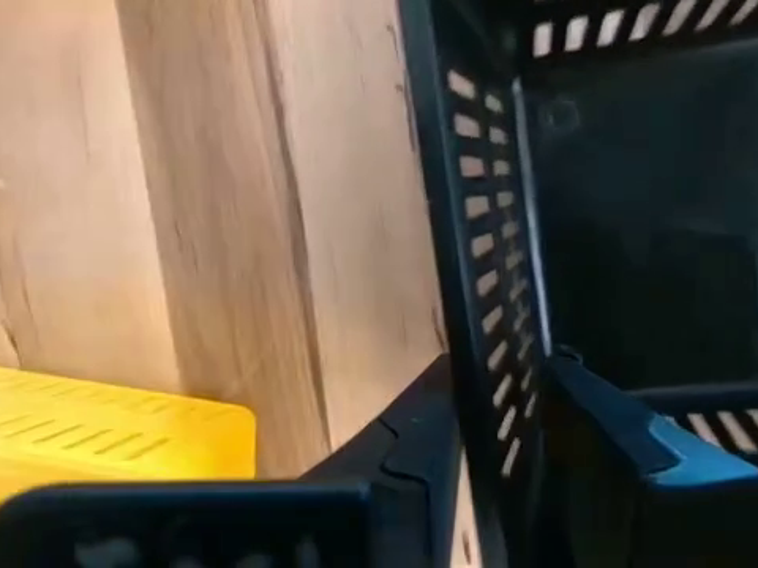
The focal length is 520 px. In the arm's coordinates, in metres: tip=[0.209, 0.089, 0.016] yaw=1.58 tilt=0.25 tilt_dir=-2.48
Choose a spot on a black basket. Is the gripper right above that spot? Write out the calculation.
Black basket: at (700, 205)
Spot straight below the gripper: (513, 335)
Gap right in the image ~ 0.045 m
Gap up in the image ~ 0.035 m
Image right, in the arm's axes = (cos(yaw), sin(yaw)) = (cos(1.58), sin(1.58)) = (-0.009, 1.000)
Image up, in the arm's axes = (-sin(yaw), cos(yaw)) = (-1.000, -0.009)
Move = gap right * image right + gap up * image up = 0.045 * (-0.009, 1.000) + 0.035 * (-1.000, -0.009) = (-0.035, 0.045) m
Goal = tip + move = (0.209, 0.089) + (-0.035, 0.045) = (0.174, 0.134) m
Length of the move = sqrt((-0.035)**2 + 0.045**2) = 0.057 m
Lined up (within 0.02 m)? 0.057 >= 0.02, so no
